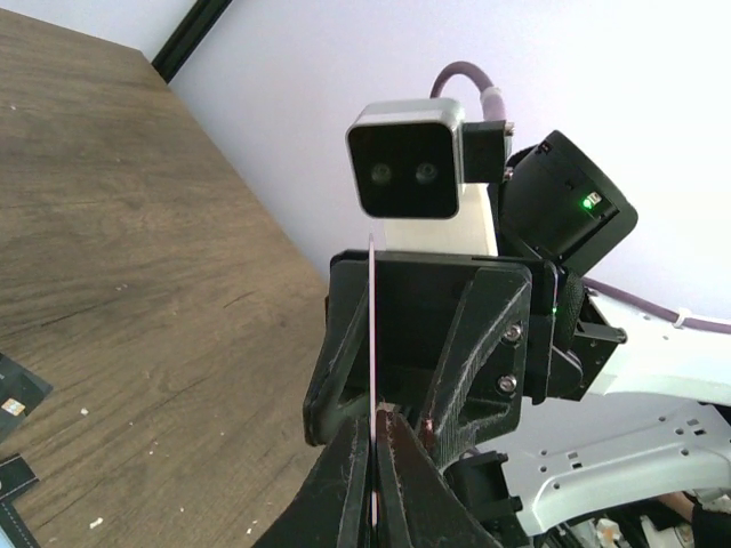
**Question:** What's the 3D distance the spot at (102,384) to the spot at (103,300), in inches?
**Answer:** Looks like 3.3 in.

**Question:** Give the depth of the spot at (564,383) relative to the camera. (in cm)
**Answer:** Somewhere near 27.0 cm.

